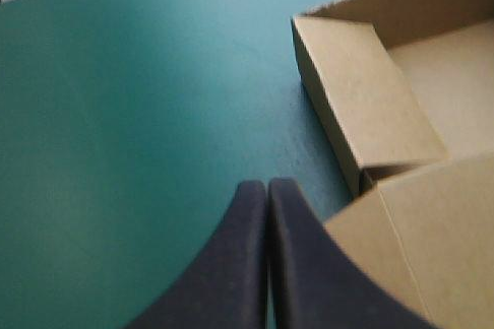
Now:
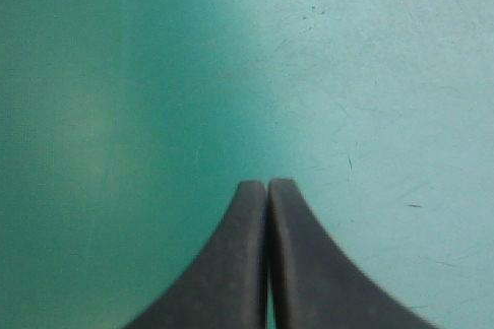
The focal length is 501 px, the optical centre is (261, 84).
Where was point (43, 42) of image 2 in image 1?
[40, 233]
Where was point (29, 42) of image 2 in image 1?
[28, 234]
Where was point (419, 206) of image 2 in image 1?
out of view
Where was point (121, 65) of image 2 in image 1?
[114, 252]
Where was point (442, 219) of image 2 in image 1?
out of view
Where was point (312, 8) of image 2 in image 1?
hidden
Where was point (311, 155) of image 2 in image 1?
out of view
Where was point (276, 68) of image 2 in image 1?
hidden
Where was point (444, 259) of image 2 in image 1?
out of view
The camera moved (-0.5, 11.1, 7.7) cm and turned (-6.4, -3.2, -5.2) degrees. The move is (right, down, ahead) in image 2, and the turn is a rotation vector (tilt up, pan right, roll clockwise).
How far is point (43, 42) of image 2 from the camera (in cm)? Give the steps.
In image 1: (40, 233)
Lens distortion: small
With the camera's turn undone = (40, 233) rotated by (6.4, 3.2, 5.2) degrees = (68, 153)
Parallax in y = 153 - 42 = 111 px
Pixels from centre = 153 - 84 = 69 px
Depth = (focal length * move down - pixels from centre * move ahead) / parallax = (501 * 11.1 - 69 * 7.7) / 111 = (5561.1 - 531.3) / 111 = 5029.8 / 111 = 45.3 cm
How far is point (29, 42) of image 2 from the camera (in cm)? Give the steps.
In image 1: (28, 234)
Lens distortion: small
With the camera's turn undone = (28, 234) rotated by (6.4, 3.2, 5.2) degrees = (57, 153)
Parallax in y = 153 - 42 = 111 px
Pixels from centre = 153 - 84 = 69 px
Depth = (focal length * move down - pixels from centre * move ahead) / parallax = (501 * 11.1 - 69 * 7.7) / 111 = (5561.1 - 531.3) / 111 = 5029.8 / 111 = 45.3 cm
